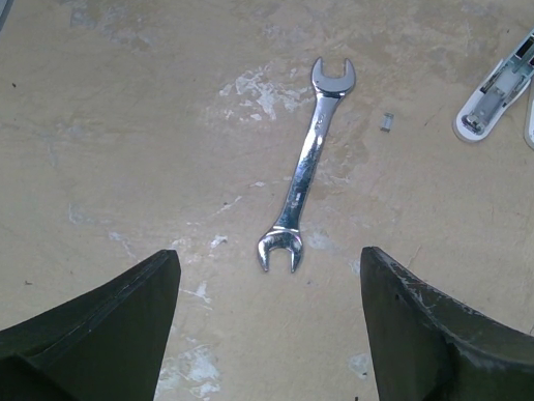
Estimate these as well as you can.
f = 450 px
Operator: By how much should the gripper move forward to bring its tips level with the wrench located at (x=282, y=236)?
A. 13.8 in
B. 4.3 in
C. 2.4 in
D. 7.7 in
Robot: B
